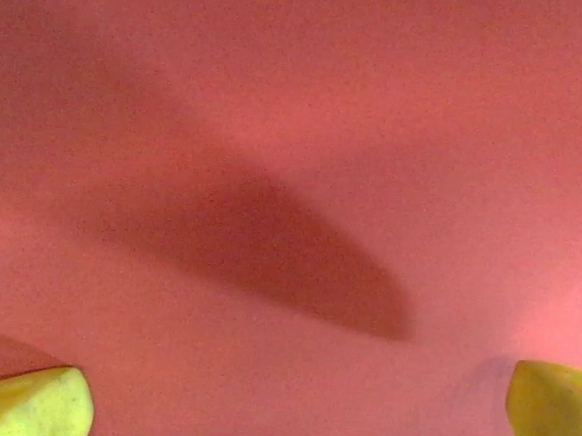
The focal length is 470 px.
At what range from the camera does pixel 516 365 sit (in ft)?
0.30

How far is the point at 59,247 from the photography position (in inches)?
3.21

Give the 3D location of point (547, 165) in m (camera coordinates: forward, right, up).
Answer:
(0.083, 0.046, 0.009)

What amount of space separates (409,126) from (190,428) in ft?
0.25

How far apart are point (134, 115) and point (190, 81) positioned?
11 millimetres

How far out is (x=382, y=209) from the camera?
3.29 inches

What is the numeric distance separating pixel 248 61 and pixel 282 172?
19 mm

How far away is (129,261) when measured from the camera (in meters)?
0.08

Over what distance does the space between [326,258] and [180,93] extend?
3.9 centimetres

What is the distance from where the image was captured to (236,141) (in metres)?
0.08

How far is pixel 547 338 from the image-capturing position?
0.10 m

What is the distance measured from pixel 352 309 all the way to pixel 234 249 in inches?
1.04

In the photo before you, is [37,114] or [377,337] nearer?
[37,114]

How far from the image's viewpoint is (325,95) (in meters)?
0.07

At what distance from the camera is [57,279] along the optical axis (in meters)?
0.08

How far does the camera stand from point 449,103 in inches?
3.04

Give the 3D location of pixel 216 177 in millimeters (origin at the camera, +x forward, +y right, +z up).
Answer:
(79, -13, 7)

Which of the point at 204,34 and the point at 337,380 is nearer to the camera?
the point at 204,34

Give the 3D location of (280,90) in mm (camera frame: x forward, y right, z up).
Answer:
(74, -2, 20)

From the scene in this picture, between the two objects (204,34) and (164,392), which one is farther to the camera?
(164,392)
